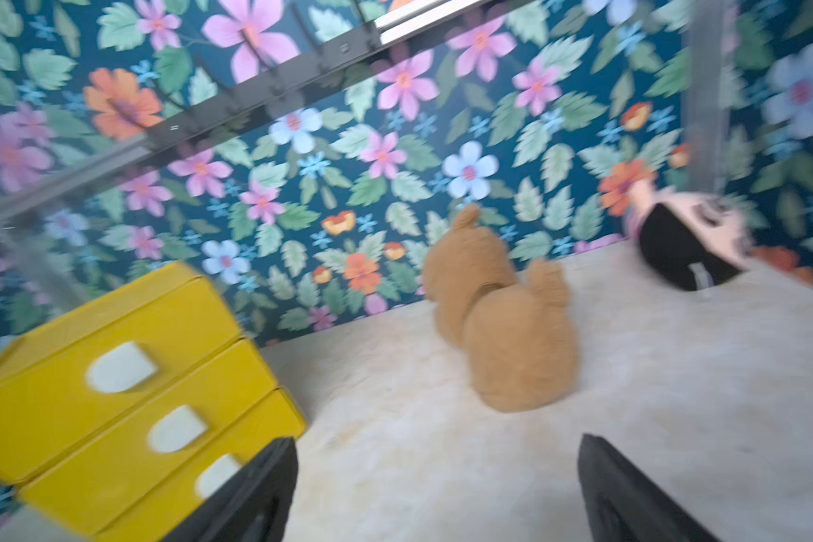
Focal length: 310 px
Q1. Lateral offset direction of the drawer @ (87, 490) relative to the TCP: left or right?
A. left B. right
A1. A.

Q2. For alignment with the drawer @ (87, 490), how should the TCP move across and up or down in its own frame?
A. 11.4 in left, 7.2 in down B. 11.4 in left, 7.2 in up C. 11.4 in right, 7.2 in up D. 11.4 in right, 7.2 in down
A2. A.

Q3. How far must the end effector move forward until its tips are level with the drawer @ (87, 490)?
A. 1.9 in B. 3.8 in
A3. B.

